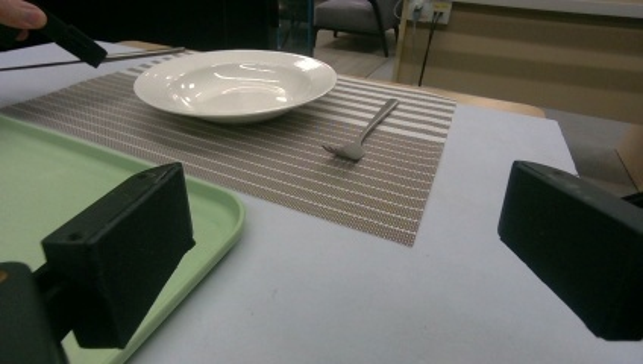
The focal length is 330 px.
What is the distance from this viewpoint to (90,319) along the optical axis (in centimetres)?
6.1

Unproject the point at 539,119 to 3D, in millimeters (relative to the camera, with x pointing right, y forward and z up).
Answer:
(252, 379, 73)

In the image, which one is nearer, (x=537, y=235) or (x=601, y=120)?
(x=537, y=235)

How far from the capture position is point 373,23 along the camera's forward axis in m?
2.958

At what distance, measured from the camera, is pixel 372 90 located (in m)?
0.443

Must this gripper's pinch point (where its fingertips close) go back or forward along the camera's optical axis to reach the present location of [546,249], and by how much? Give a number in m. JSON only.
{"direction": "back", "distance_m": 0.035}

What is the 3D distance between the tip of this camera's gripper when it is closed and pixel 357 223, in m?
0.117

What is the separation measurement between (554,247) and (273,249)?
15.7 centimetres

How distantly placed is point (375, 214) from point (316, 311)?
0.287ft

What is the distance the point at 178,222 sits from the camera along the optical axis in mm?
85

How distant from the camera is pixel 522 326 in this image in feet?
0.543

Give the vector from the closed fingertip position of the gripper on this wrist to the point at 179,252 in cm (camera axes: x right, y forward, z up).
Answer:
(-4.5, -2.7, -1.2)

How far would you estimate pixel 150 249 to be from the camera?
73 mm

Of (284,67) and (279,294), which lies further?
(284,67)

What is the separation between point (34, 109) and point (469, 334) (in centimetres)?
45.9

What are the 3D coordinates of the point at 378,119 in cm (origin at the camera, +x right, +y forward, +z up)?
(6.2, 35.9, 6.8)

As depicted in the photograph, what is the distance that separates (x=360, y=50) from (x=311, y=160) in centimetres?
345.4

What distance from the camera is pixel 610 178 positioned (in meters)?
1.631

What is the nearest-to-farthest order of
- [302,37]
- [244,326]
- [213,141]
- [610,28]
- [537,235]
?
[537,235] < [244,326] < [213,141] < [610,28] < [302,37]

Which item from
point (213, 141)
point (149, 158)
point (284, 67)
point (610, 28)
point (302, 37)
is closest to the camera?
point (149, 158)

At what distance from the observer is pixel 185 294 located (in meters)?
0.167

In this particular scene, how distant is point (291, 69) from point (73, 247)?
39.0 cm

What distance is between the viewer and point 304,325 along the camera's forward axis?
0.540ft

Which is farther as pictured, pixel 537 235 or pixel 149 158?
pixel 149 158

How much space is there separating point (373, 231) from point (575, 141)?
228.5cm

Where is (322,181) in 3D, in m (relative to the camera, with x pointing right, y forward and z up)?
(0.001, 0.266, 0.000)

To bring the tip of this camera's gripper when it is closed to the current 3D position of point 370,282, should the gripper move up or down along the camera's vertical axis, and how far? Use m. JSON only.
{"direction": "down", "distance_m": 0.051}
